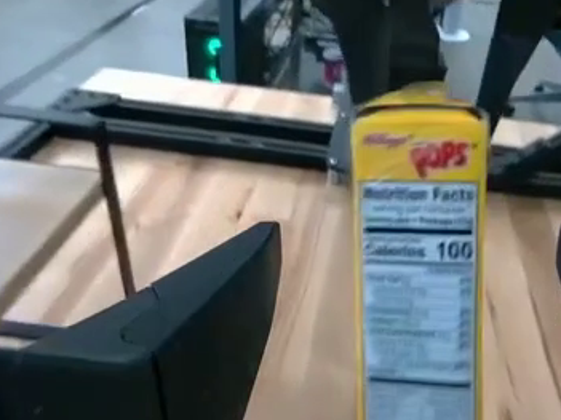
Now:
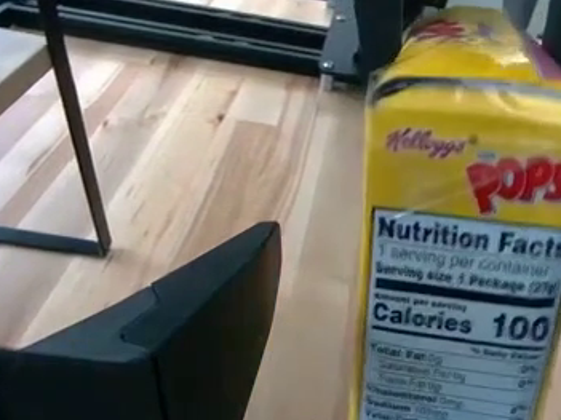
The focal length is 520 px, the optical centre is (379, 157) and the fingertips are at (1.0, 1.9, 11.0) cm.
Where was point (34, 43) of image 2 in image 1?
[90, 179]
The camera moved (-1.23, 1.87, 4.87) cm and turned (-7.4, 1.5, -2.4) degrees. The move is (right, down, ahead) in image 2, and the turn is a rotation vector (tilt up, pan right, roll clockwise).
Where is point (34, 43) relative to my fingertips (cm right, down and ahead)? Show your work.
Same point in image 1: (90, 179)
Lens distortion: small
With the camera's turn undone = (90, 179) rotated by (7.4, -1.5, 2.4) degrees = (71, 99)
Parallax in y = 99 - 43 = 56 px
Pixels from centre = 99 - 157 = -58 px
Depth = (focal length * move down - pixels from centre * move ahead) / parallax = (520 * 1.87 - (-58) * 4.87) / 56 = (972.4 - (-282.46)) / 56 = 1254.86 / 56 = 22.4 cm
Right of the camera: about -15.1 cm
Down from the camera: about -5.0 cm
Offset = (right, down, depth) - fingertips = (-15.1, -5.0, 22.4) - (1.0, 1.9, 11.0) = (-16.1, -6.9, 11.4) cm
Would the fingertips close on that exact spot? no
